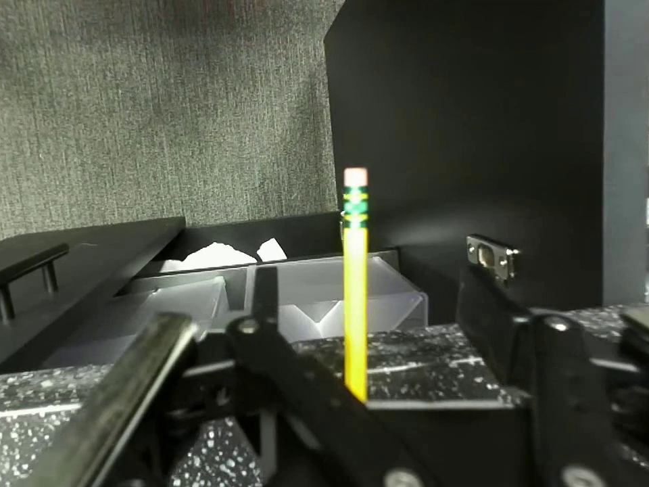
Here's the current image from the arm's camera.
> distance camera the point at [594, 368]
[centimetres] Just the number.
11
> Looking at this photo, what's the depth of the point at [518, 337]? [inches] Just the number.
6
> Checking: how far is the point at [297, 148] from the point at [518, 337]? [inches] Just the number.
35
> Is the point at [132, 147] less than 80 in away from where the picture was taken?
Yep.
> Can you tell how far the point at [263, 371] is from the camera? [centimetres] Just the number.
9
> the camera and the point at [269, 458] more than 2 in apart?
Yep.
